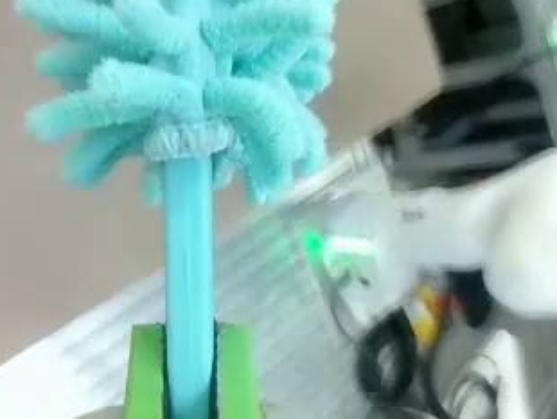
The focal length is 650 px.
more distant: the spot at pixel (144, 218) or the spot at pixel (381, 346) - the spot at pixel (381, 346)
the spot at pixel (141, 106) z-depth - 0.11 metres
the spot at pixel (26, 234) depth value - 0.55 metres
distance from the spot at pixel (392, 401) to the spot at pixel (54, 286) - 0.74 metres
